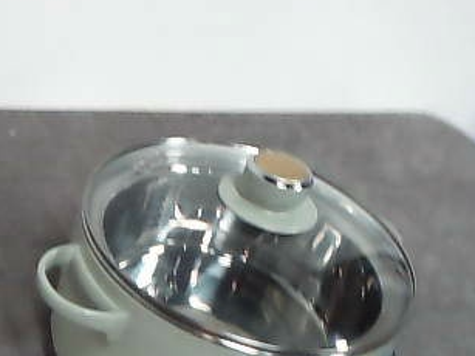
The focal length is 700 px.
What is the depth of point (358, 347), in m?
0.42
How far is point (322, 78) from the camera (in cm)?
103.5
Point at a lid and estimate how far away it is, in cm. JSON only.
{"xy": [225, 234], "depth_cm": 50.5}
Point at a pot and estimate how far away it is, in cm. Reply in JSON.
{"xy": [222, 276], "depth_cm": 58.0}
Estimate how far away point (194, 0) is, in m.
0.85
